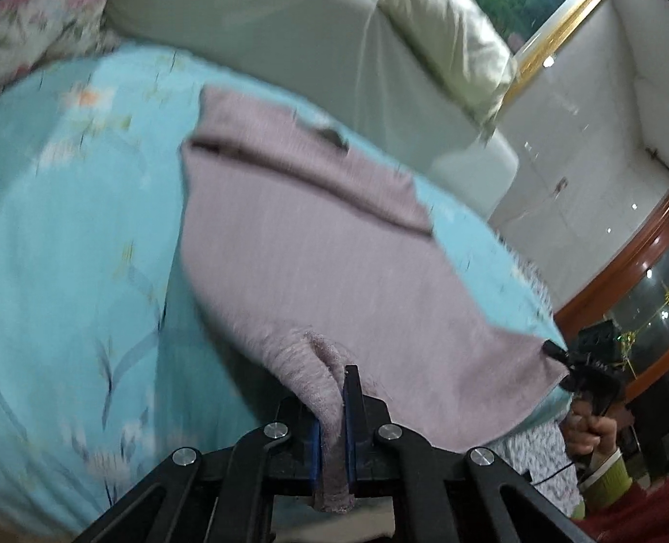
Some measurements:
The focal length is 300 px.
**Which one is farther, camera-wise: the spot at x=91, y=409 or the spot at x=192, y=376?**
The spot at x=192, y=376.

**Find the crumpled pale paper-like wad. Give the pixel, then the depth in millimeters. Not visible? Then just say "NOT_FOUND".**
NOT_FOUND

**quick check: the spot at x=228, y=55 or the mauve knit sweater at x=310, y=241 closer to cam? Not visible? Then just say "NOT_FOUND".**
The mauve knit sweater at x=310, y=241.

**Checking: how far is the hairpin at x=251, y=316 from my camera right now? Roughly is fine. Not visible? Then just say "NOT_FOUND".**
NOT_FOUND

